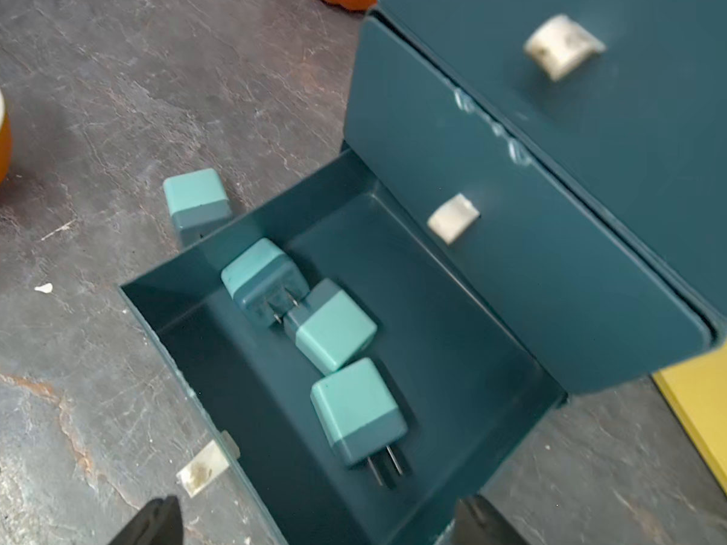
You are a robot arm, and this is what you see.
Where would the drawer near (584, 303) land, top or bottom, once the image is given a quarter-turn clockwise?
bottom
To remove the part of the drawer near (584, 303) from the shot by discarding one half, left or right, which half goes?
right
